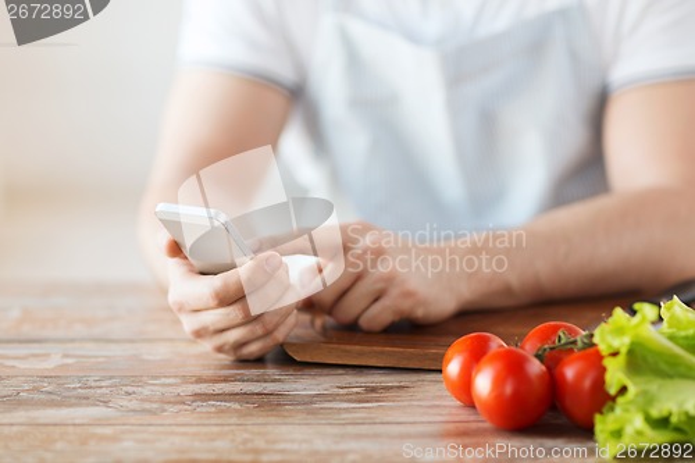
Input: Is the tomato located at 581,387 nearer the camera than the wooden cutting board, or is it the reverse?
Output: The tomato.
